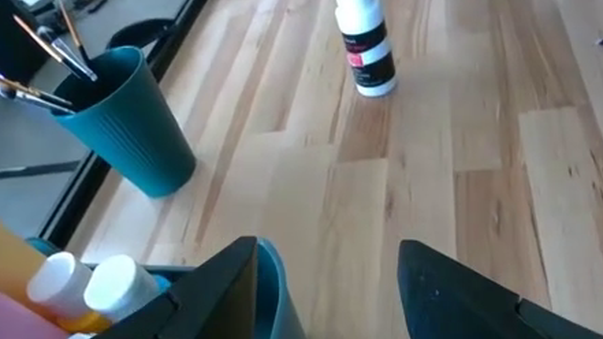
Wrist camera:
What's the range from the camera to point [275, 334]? Point [275, 334] sits about 176 millimeters away.
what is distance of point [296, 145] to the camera It's about 367 millimeters away.
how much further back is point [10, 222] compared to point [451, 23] Point [10, 222] sits 1569 millimeters further back.
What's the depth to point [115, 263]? 195 millimeters, roughly.
